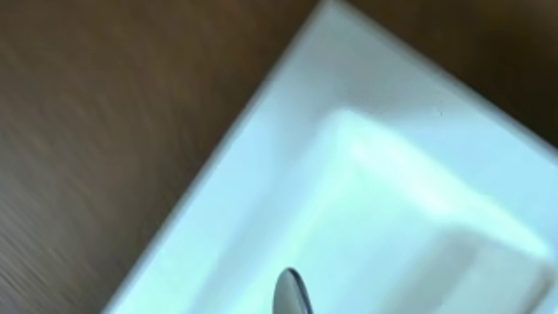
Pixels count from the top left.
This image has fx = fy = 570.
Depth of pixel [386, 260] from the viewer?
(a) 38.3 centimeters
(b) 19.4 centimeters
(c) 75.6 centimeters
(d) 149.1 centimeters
(b)
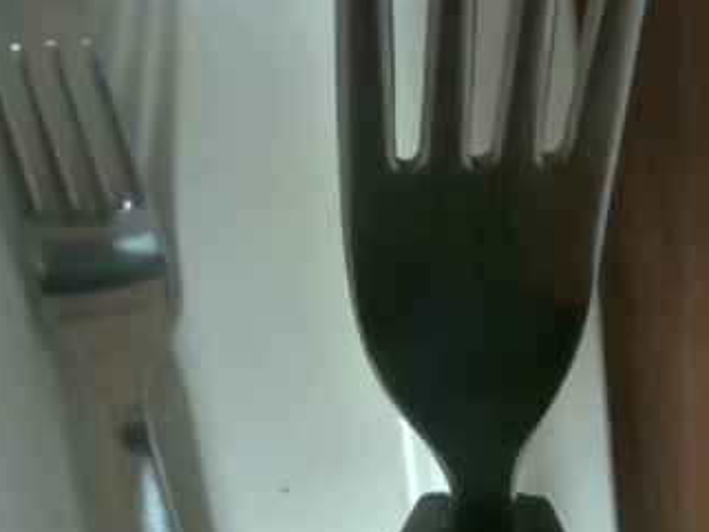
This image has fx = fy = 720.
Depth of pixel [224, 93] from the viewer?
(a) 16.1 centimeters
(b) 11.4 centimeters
(a)
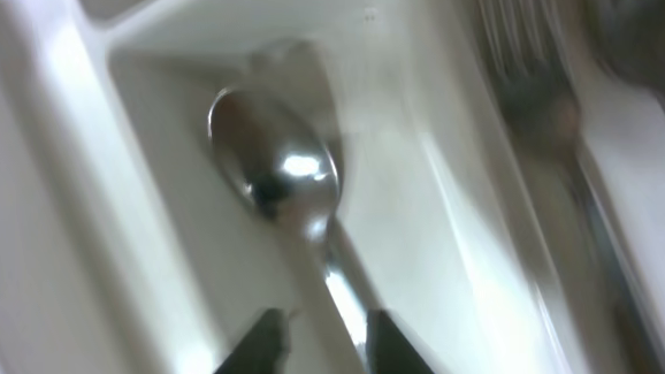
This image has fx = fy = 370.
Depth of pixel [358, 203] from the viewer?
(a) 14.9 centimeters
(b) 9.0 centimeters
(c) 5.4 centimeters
(a)
